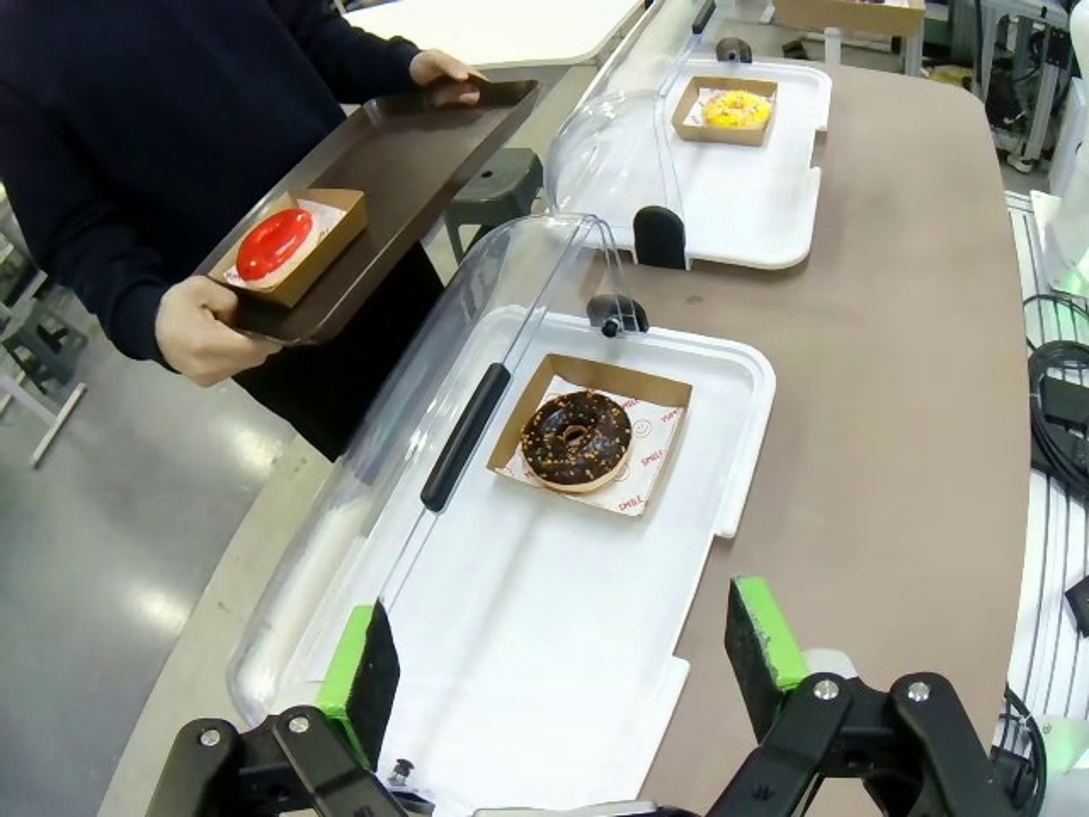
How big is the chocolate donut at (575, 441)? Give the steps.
Actual size ≈ 9.2 cm
Opposite edges: (521, 441), (630, 441)
Size in the image = 630 − 521 = 109 px
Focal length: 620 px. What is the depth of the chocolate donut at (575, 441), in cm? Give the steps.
Depth = focal length × actual size ÷ size in the image = 620 × 9.2 ÷ 109 = 52.3 cm
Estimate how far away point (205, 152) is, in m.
0.532
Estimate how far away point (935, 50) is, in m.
1.847
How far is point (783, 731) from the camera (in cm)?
8.1
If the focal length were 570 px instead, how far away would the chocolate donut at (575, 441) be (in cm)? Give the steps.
Depth = focal length × actual size ÷ size in the image = 570 × 9.2 ÷ 109 = 48.1 cm
